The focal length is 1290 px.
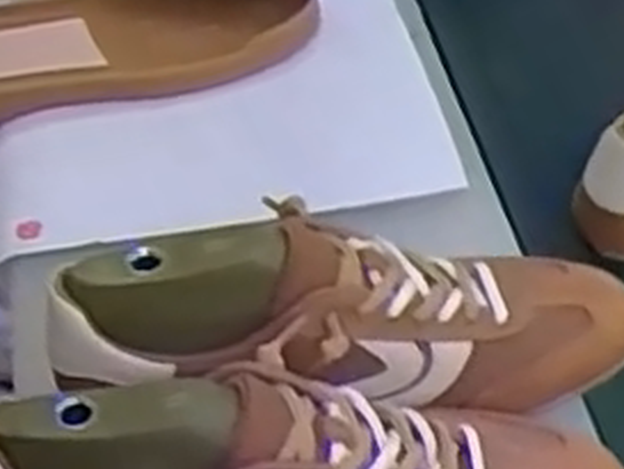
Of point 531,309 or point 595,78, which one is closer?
point 531,309

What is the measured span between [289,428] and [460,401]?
92mm

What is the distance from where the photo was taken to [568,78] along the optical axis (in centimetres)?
88.5

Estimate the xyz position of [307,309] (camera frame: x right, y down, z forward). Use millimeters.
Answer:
(-2, 29, 492)

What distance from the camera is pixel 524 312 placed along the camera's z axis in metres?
0.54

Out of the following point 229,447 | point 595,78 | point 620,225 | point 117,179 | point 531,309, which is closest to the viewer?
point 229,447

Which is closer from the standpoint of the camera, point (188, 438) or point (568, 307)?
point (188, 438)

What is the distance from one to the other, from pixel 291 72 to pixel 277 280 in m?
0.27

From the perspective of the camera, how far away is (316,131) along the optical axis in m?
0.75

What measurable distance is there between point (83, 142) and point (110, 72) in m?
0.04

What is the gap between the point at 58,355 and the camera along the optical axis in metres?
0.52

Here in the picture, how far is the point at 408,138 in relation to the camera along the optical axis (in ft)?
2.54

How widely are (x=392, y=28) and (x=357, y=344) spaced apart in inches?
12.70

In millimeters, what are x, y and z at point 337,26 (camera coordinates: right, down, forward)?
(15, -121, 769)

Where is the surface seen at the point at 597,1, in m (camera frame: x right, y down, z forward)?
(0.199, -0.162, 0.902)

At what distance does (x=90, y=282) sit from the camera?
1.660 feet

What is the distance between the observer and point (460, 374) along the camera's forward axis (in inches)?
20.47

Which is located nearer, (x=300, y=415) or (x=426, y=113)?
(x=300, y=415)

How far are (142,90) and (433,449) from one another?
31.8 cm

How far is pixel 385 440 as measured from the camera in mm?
464

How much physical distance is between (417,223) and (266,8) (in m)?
0.17

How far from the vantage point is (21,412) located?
456mm

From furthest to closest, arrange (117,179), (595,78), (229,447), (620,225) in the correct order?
(595,78), (117,179), (620,225), (229,447)
